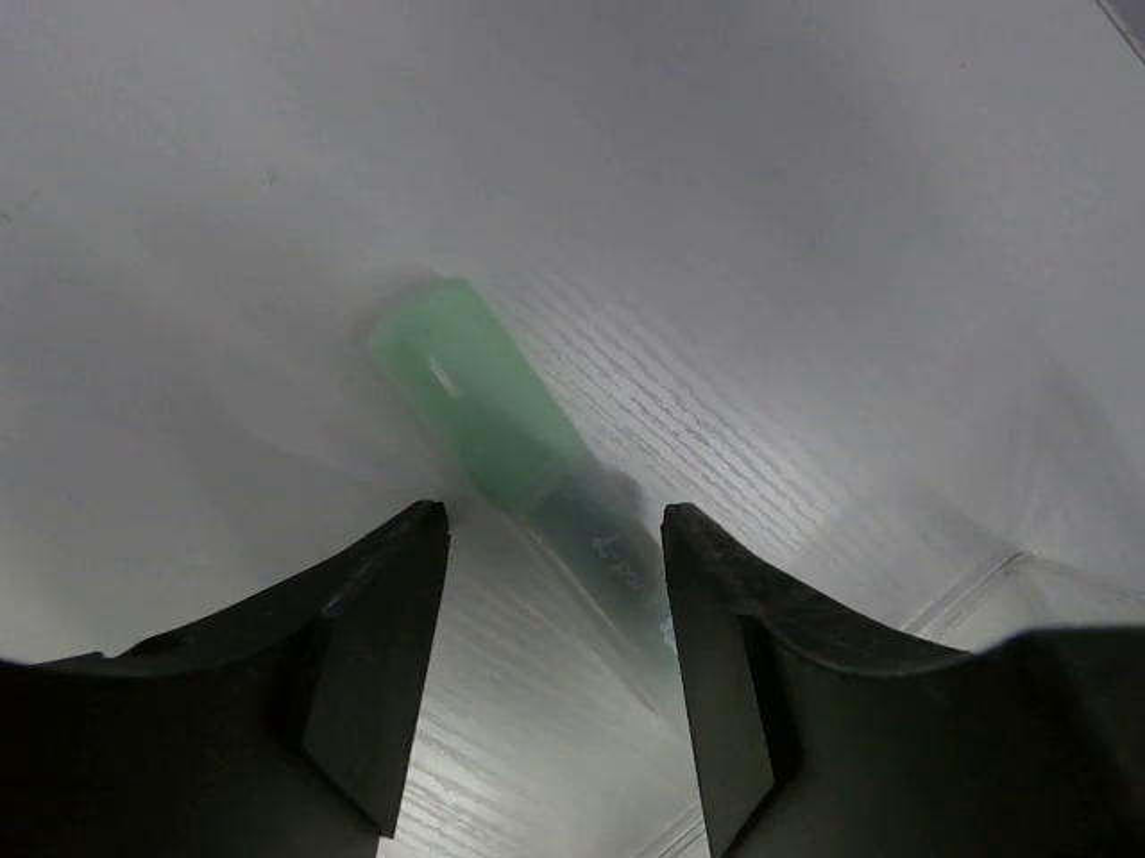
Would a 2 inches slot accommodate the green cap widthwise?
A) Yes
B) No
Answer: A) Yes
real length of the green cap?
A) 1.9 inches
B) 4.0 inches
Answer: A) 1.9 inches
Find the depth of the green cap.
A) 5.6 inches
B) 2.0 inches
C) 3.4 inches
Answer: A) 5.6 inches
